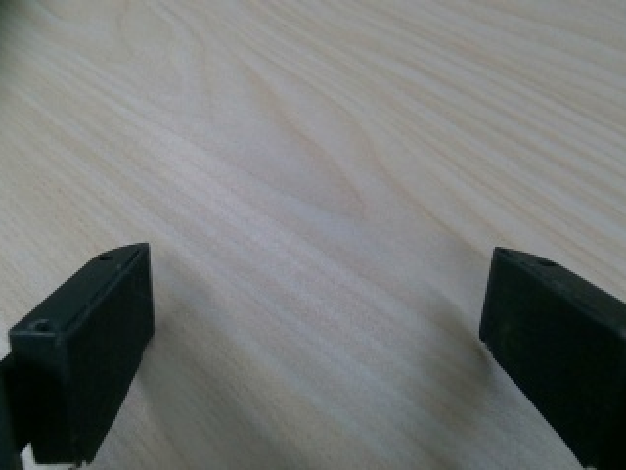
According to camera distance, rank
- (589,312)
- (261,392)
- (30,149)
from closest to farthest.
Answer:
(589,312) < (261,392) < (30,149)

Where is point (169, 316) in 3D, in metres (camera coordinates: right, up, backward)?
(-0.035, -0.020, -0.101)

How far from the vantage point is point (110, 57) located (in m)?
0.14

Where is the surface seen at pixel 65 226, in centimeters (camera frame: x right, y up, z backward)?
(-6.6, 0.2, -10.8)

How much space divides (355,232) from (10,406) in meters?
0.09

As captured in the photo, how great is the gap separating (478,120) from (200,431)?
0.12 meters

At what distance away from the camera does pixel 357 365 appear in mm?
101

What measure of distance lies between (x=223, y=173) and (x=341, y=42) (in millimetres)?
69

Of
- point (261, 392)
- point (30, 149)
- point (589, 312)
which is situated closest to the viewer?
point (589, 312)

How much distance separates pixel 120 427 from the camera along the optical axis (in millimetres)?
89

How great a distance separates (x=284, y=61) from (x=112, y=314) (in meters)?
0.11

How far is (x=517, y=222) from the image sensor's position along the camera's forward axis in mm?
125

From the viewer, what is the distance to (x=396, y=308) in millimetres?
109

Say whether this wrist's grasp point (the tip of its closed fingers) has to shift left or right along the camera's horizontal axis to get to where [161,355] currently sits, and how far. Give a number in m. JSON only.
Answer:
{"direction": "left", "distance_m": 0.034}

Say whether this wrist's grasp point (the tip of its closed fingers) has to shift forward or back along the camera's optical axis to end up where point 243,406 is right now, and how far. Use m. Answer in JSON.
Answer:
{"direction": "back", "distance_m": 0.019}

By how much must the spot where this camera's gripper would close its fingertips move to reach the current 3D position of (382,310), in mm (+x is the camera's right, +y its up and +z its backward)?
(19, -10, 4)

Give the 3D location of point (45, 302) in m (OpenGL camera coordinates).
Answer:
(-0.041, -0.010, -0.061)

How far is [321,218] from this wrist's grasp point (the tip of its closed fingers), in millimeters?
15

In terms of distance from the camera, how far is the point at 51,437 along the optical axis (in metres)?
0.06

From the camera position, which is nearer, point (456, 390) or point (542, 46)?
point (456, 390)

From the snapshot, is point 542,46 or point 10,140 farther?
point 542,46

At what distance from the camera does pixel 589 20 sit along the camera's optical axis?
6.68 inches

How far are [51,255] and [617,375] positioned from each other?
119 millimetres

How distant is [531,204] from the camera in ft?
0.42

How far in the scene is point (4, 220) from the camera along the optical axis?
10.7 cm

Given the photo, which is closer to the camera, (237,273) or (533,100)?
(237,273)

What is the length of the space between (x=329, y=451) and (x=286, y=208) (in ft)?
0.20
